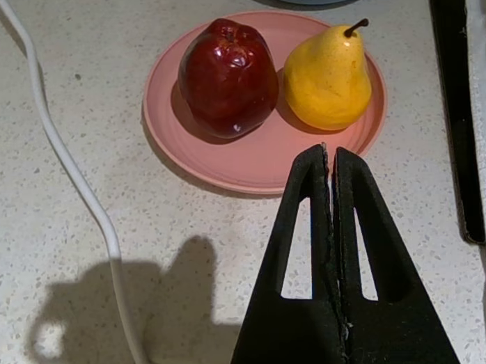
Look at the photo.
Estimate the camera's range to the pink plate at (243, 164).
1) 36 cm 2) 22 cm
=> 1
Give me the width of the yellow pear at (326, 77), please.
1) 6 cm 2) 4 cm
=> 1
